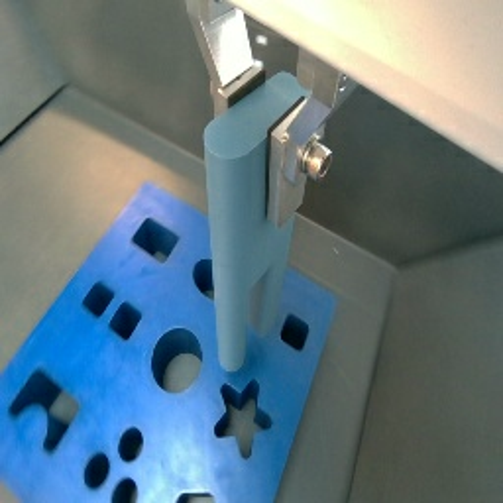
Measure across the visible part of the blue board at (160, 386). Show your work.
Real size ~ 22.9 cm
Edges: (45, 316), (283, 462)
Apparent size = sqrt((283 - 45)**2 + (462 - 316)**2) = 279 px
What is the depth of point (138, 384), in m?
0.255
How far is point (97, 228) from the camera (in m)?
0.380
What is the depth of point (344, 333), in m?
0.336
